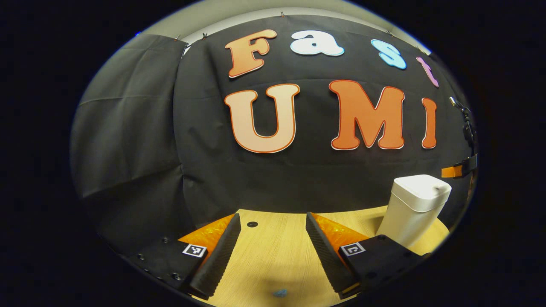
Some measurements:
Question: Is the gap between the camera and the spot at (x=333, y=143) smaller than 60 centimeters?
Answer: Yes.

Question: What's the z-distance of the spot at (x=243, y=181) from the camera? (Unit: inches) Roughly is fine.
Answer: 22 inches.

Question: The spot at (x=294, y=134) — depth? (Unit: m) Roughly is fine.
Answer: 0.46 meters.

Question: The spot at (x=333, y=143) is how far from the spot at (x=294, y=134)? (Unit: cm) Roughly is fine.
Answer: 14 centimeters.

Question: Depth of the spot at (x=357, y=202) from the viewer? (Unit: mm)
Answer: 474 millimeters.

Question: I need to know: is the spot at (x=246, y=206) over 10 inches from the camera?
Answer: Yes.

